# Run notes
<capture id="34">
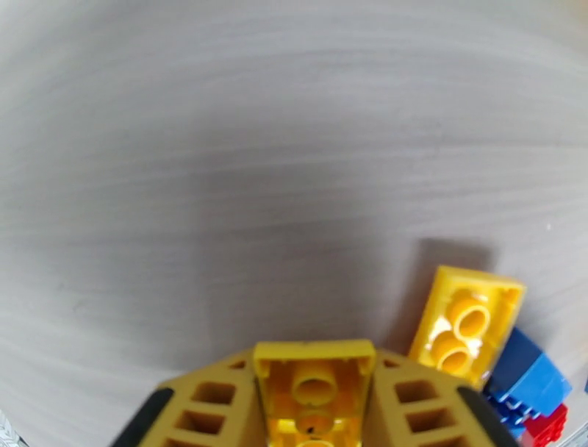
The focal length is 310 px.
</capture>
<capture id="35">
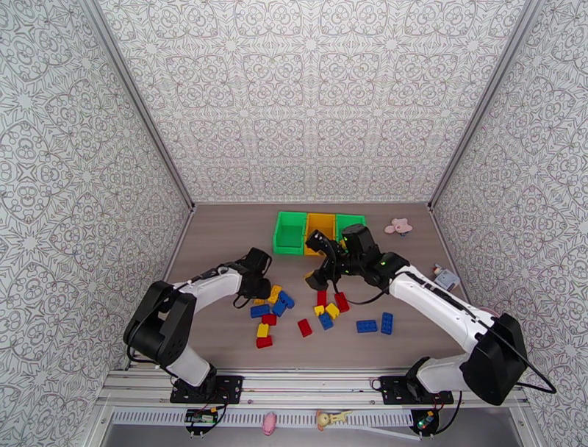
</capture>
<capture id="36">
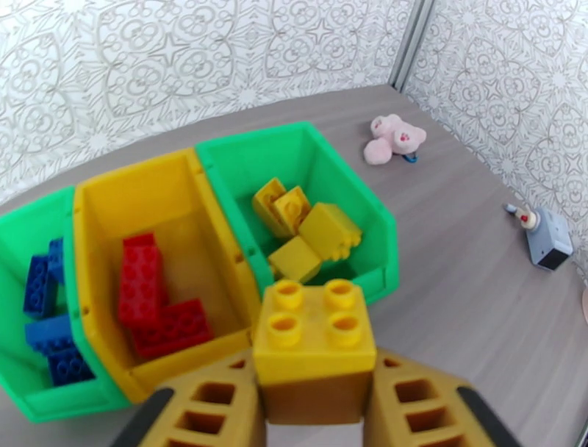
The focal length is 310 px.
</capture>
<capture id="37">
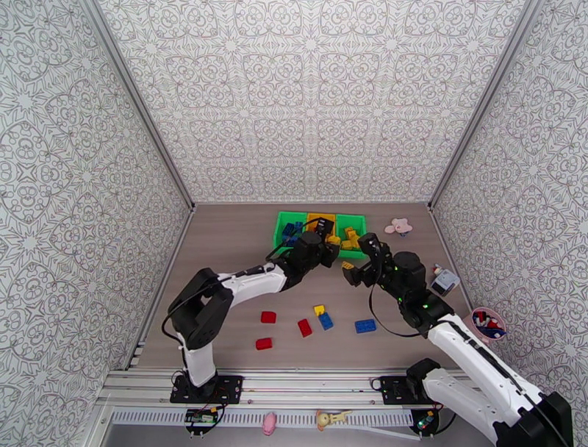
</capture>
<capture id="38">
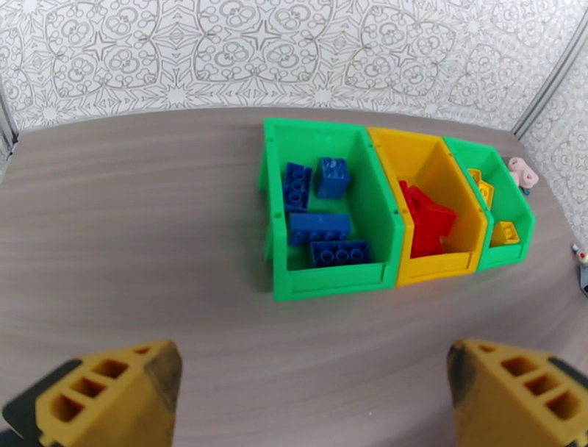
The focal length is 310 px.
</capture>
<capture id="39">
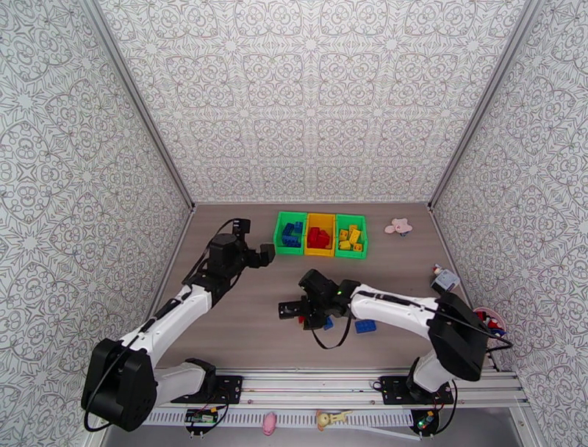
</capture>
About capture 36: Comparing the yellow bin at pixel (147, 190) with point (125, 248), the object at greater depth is the yellow bin at pixel (147, 190).
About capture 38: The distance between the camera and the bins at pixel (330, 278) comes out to 11 in.
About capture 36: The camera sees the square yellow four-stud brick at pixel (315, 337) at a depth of 3 in.
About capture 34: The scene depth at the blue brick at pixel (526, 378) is 3 in.
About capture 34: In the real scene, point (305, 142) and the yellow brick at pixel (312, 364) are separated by 2 in, point to point.
